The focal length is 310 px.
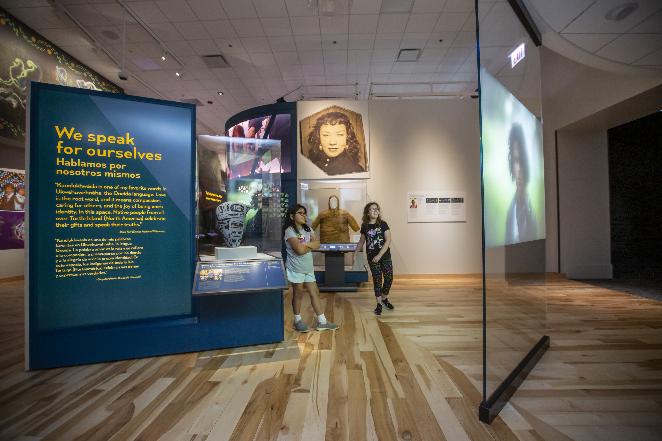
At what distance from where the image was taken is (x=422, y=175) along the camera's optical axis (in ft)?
20.6

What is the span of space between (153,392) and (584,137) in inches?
314

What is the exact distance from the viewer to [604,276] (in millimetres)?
6109

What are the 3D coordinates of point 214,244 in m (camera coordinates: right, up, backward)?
(-1.09, -0.22, -2.90)

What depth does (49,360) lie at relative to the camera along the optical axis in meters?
2.46

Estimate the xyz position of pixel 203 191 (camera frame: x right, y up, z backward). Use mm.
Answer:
(-1181, 264, -2871)

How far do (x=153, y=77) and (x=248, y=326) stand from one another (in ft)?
22.4

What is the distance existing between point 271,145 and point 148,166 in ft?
3.78

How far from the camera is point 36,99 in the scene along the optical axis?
245cm

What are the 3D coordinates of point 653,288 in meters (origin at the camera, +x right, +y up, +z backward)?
(5.29, -1.11, -5.09)

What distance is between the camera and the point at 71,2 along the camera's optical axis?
192 inches

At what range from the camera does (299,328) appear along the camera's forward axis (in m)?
3.30

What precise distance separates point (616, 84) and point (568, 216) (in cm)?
246

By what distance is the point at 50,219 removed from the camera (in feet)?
8.10

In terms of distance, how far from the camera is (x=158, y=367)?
2.47 metres

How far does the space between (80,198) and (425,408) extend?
9.81ft

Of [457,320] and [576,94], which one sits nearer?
[457,320]

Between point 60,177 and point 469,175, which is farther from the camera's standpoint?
point 469,175

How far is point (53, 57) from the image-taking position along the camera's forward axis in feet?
19.4

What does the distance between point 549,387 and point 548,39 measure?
3337 mm

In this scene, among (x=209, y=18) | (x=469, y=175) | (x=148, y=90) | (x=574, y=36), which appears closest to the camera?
(x=574, y=36)

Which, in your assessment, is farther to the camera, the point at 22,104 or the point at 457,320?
the point at 22,104

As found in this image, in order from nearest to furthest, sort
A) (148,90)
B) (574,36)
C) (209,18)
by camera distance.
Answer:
(574,36)
(209,18)
(148,90)
